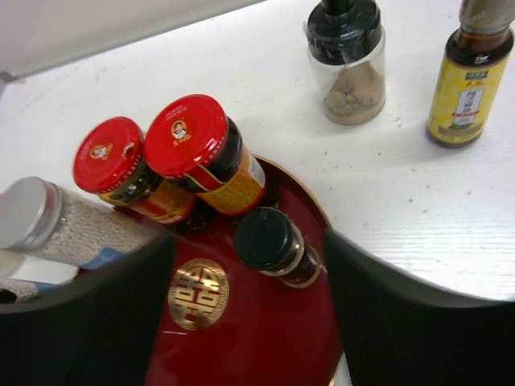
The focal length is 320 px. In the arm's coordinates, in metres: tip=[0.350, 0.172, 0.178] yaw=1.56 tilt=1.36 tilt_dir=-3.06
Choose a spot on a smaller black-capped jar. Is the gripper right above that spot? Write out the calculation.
Smaller black-capped jar: pixel (270, 247)
Where the gripper would land: (283, 263)
Gap right in the image ~ -0.007 m
Gap up in the image ~ 0.010 m
Image right, in the arm's axes = (cos(yaw), sin(yaw)) = (cos(1.56), sin(1.56)) = (0.011, 1.000)
Image up, in the arm's axes = (-sin(yaw), cos(yaw)) = (-1.000, 0.011)
Move = gap right * image right + gap up * image up = -0.007 * (0.011, 1.000) + 0.010 * (-1.000, 0.011) = (-0.010, -0.007) m
Goal = tip + move = (0.350, 0.172) + (-0.010, -0.007) = (0.340, 0.165) m
Length of the move = sqrt((-0.010)**2 + (-0.007)**2) = 0.012 m
Lined up (within 0.02 m)? 0.012 < 0.02, so yes
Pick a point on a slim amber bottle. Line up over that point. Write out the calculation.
Slim amber bottle: pixel (478, 48)
Where the gripper would land: (283, 263)
Gap right in the image ~ 0.134 m
Gap up in the image ~ 0.115 m
Image right, in the arm's axes = (cos(yaw), sin(yaw)) = (cos(1.56), sin(1.56)) = (0.011, 1.000)
Image up, in the arm's axes = (-sin(yaw), cos(yaw)) = (-1.000, 0.011)
Move = gap right * image right + gap up * image up = 0.134 * (0.011, 1.000) + 0.115 * (-1.000, 0.011) = (-0.114, 0.135) m
Goal = tip + move = (0.350, 0.172) + (-0.114, 0.135) = (0.236, 0.307) m
Length of the move = sqrt((-0.114)**2 + 0.135**2) = 0.177 m
Lined up to begin with (within 0.02 m)? 0.177 >= 0.02, so no
